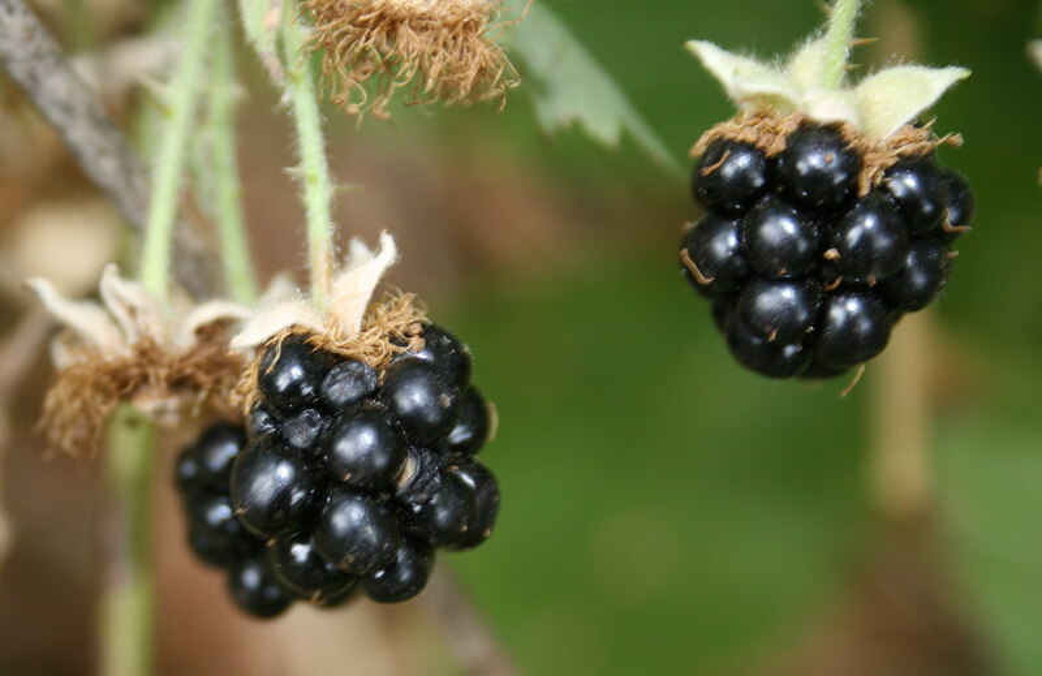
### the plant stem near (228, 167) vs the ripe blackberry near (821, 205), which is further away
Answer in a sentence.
When the plant stem near (228, 167) and the ripe blackberry near (821, 205) are compared by camera distance, the farther is the plant stem.

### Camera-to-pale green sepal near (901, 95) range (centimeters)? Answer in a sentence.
From the viewpoint of this photo, the pale green sepal near (901, 95) is 11.5 cm away.

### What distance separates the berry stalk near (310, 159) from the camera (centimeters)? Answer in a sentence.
The estimated depth of the berry stalk near (310, 159) from the camera is 11.5 cm.

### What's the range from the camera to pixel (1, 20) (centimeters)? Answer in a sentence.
Pixel (1, 20) has a depth from the camera of 12.1 cm.

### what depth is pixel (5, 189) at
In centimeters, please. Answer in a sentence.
The range from the camera to pixel (5, 189) is 16.6 cm.

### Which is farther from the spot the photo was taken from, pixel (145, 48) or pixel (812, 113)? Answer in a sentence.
Measured from the camera, the farther of pixel (145, 48) and pixel (812, 113) is pixel (145, 48).

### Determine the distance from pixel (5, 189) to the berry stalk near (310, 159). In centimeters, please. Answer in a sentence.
distance from pixel (5, 189) to the berry stalk near (310, 159) is roughly 6.0 cm

